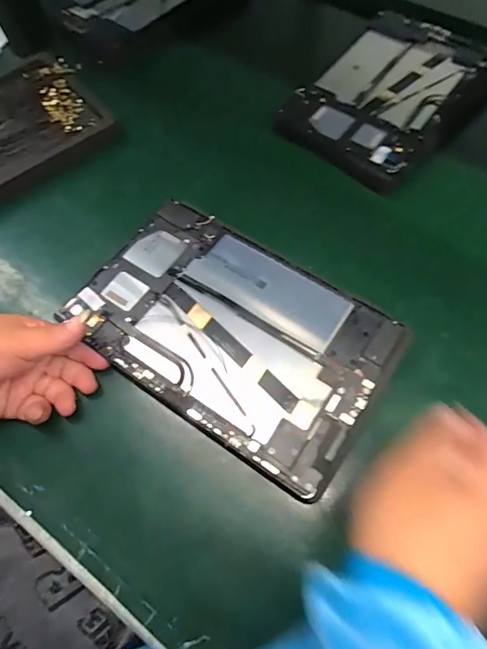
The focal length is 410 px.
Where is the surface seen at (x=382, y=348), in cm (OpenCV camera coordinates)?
(10.7, 1.9, 31.2)

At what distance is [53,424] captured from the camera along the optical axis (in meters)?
0.329

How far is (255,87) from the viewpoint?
0.481 meters

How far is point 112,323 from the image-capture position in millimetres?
339

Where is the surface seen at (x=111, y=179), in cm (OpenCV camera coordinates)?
(-14.0, -15.6, 44.9)

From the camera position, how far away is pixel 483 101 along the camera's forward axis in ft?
1.487

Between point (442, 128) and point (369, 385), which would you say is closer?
point (369, 385)

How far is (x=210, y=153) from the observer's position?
18.89 inches

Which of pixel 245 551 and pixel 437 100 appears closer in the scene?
pixel 245 551

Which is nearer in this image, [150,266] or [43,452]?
[43,452]

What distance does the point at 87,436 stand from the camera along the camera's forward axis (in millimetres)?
329

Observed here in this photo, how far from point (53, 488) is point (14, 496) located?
27 mm

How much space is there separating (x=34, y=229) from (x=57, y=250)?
0.030m

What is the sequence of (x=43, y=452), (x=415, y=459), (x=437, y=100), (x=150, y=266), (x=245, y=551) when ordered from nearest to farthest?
(x=415, y=459) < (x=245, y=551) < (x=43, y=452) < (x=150, y=266) < (x=437, y=100)

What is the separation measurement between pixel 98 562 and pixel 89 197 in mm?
342

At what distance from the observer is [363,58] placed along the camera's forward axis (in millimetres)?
469

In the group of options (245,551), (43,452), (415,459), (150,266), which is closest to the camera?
(415,459)

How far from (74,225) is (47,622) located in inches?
13.80

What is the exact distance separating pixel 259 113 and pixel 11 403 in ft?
1.279

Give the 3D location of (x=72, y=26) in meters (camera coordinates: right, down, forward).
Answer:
(-0.224, -0.392, 0.549)

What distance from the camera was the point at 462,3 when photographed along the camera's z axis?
0.764m

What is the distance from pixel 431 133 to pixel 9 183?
17.04 inches

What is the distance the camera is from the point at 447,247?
38.2cm
